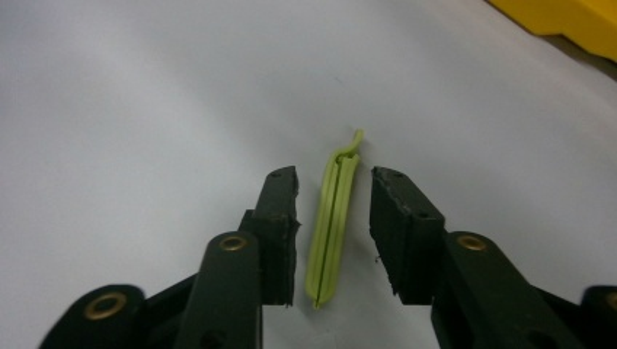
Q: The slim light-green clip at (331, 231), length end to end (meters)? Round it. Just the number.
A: 0.06
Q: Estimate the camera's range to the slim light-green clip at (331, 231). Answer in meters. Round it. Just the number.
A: 0.11
